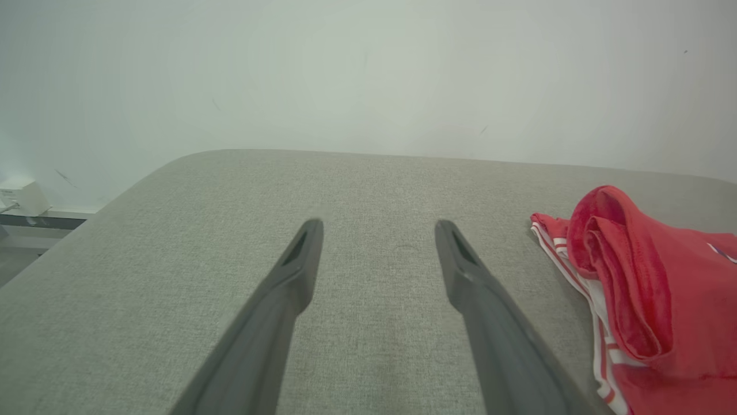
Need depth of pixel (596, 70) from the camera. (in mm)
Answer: 555
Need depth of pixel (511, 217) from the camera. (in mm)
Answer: 305
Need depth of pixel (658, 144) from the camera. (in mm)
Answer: 634
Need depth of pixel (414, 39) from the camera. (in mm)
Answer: 536
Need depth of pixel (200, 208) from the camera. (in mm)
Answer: 311
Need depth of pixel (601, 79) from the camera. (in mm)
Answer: 564
